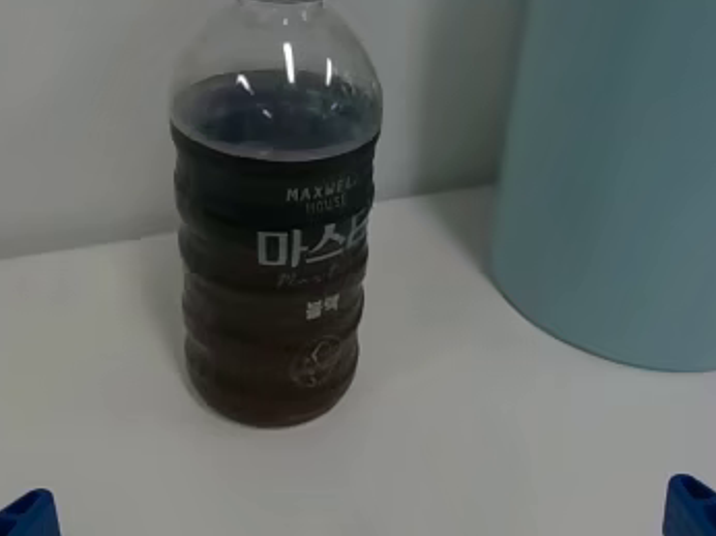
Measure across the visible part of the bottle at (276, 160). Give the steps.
Real size ≈ 6.2 cm
Endpoints: (176, 160), (371, 160)
Size in pixels = 371 − 176 = 195 px
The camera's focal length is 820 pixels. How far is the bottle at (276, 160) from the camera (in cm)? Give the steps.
Distance = focal length × real size ÷ size in pixels = 820 × 6.2 ÷ 195 = 26.1 cm
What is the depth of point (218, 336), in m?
0.290
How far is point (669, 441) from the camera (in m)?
0.320
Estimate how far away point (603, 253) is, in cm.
33.5
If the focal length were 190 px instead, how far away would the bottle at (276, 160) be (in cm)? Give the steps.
Distance = focal length × real size ÷ size in pixels = 190 × 6.2 ÷ 195 = 6.0 cm
